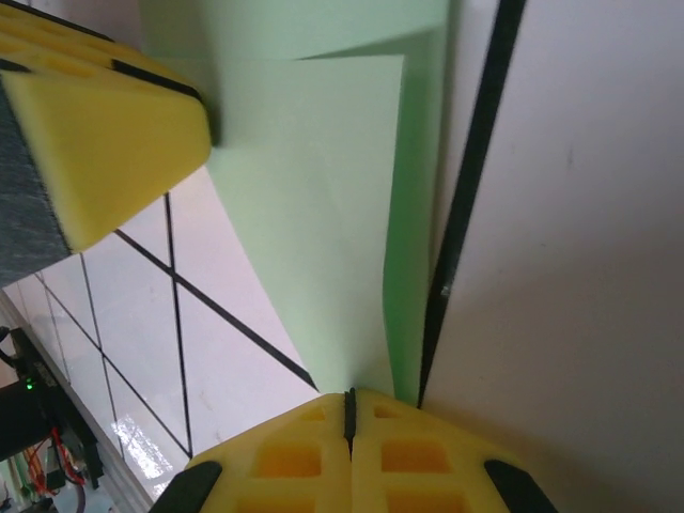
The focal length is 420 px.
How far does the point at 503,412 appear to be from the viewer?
0.247 feet

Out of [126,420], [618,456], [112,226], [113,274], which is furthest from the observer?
[126,420]

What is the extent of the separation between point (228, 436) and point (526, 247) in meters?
0.140

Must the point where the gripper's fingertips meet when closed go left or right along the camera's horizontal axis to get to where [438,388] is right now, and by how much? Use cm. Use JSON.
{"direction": "right", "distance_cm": 1.7}

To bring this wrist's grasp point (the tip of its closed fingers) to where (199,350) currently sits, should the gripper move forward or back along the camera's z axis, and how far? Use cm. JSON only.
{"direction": "forward", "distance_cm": 6.3}

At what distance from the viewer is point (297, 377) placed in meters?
0.117

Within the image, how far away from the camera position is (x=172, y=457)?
0.723 ft

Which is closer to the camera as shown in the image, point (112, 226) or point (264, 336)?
point (112, 226)

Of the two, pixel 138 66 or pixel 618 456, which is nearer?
pixel 618 456

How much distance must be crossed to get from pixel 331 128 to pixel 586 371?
61 mm

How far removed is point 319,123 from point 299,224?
23 mm

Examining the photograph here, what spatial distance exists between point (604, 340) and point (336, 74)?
6.3cm

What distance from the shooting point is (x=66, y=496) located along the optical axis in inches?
17.56

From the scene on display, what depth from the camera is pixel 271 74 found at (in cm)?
8.9

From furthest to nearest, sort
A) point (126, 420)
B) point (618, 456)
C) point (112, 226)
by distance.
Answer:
point (126, 420) > point (112, 226) > point (618, 456)

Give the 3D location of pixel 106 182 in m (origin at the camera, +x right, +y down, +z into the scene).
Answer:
(-0.048, -0.016, 0.085)

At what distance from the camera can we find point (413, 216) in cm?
7.5

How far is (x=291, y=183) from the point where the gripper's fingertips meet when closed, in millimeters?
53

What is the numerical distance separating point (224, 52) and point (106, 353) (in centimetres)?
21.5

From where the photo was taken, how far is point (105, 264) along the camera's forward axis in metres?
0.201

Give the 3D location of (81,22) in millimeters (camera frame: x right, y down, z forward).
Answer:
(-89, -81, 143)

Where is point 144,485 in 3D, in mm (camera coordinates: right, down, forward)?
(-133, 152, 282)

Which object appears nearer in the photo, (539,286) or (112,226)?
(539,286)

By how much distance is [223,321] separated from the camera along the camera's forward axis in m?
0.136

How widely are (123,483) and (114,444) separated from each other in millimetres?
43

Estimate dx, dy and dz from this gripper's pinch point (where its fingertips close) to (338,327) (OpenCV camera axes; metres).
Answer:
(-0.003, -0.019, 0.005)

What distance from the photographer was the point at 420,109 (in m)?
0.069
